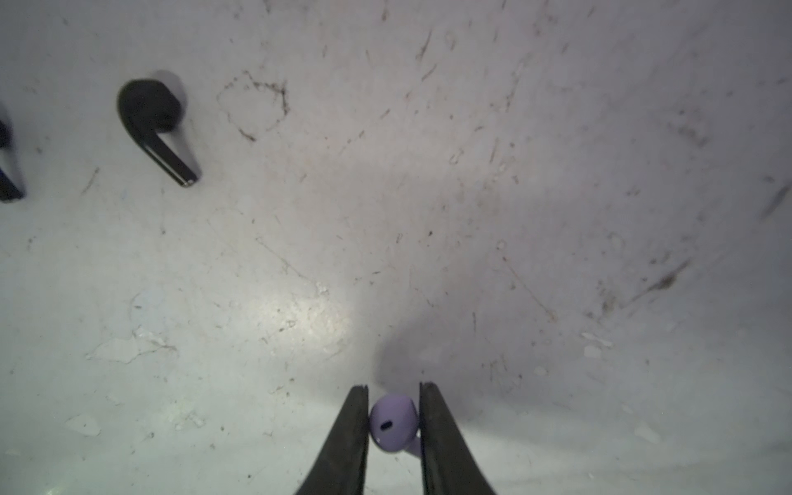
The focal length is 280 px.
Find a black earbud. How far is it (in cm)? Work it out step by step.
Position in the image: (149, 107)
Opposite edges: (142, 148), (182, 114)
Apparent span = sqrt((182 - 142)^2 + (148 - 114)^2) = 52 px
True span: about 1.7 cm
Distance from the camera = focal length * true span / apparent span = 280 * 1.7 / 52 = 9.2 cm
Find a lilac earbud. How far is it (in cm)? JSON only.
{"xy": [394, 415], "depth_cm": 9.0}
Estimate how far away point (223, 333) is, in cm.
11.0
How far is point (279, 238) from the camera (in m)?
0.101
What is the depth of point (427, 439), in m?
0.075
